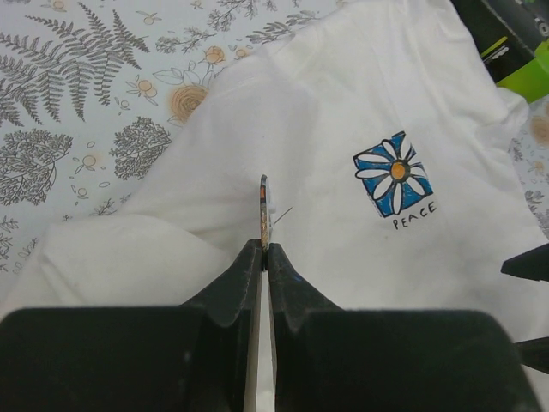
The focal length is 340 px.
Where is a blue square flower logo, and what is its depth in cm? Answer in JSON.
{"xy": [395, 182], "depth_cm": 33.4}
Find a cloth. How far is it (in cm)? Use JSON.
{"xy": [372, 116], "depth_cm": 34.1}
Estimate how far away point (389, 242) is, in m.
0.318
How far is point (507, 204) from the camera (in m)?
0.374
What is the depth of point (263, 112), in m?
0.294
